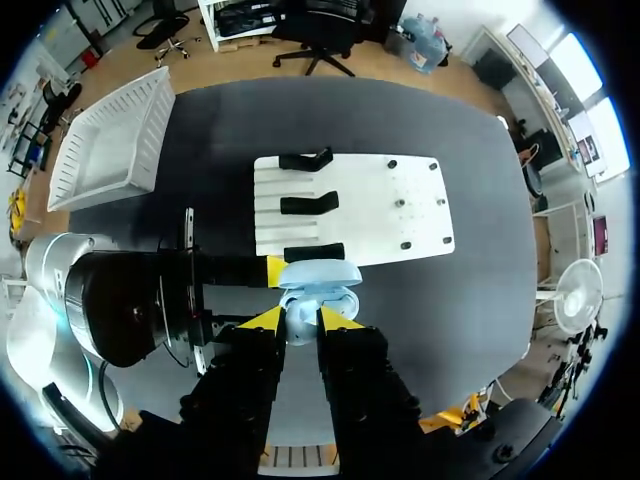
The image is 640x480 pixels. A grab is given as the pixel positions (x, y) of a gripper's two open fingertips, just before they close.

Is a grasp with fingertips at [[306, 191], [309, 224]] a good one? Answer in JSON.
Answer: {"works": true}

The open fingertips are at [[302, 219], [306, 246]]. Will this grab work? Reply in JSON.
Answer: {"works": false, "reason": "misses"}

